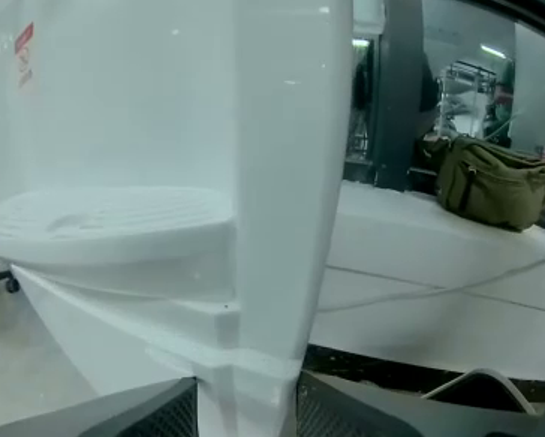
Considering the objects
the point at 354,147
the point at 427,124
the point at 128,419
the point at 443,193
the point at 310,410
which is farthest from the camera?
the point at 354,147

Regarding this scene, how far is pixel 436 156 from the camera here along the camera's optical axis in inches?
18.73

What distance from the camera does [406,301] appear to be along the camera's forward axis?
35.6cm

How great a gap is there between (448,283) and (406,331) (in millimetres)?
122

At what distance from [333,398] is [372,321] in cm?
37.9

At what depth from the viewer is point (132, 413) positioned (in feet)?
0.162

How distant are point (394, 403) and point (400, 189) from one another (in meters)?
0.554

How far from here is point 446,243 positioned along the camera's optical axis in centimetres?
31.6

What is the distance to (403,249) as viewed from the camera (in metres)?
0.337

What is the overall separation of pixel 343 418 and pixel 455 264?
1.239 ft

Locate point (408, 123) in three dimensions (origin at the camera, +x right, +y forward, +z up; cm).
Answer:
(30.7, 48.1, 22.4)

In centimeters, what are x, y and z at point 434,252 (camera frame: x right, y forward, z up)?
(26.0, 32.4, -4.4)

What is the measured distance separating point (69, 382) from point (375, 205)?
77.7 centimetres

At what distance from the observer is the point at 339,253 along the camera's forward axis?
366mm

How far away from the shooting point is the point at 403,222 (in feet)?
1.084

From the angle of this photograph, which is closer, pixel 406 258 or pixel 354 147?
pixel 406 258

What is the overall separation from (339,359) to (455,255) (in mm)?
317

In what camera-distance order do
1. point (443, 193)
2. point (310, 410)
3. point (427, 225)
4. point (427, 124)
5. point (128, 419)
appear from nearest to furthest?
point (128, 419), point (310, 410), point (427, 225), point (443, 193), point (427, 124)

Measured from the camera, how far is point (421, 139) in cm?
52.5

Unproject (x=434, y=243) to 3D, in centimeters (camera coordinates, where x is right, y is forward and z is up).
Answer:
(25.7, 32.2, -2.9)

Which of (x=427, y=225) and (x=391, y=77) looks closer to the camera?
(x=427, y=225)

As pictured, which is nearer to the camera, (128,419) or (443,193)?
(128,419)

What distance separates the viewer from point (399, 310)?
364 millimetres
